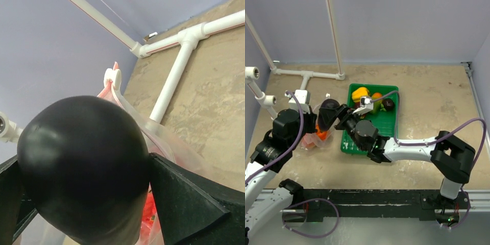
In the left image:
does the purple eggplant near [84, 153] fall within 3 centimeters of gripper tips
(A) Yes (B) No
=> B
